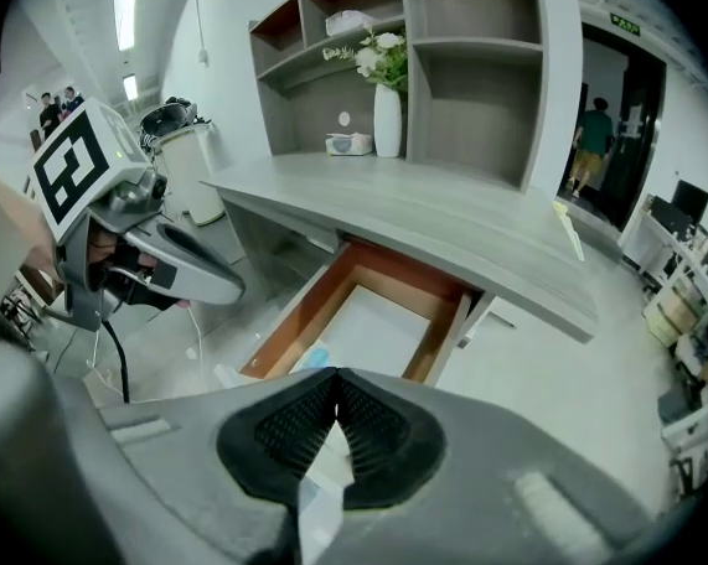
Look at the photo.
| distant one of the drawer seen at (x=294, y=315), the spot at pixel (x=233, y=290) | The drawer seen at (x=294, y=315) |
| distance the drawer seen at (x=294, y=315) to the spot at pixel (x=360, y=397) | 17.1 centimetres |
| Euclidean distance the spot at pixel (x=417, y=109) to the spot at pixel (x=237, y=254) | 99.3 centimetres |
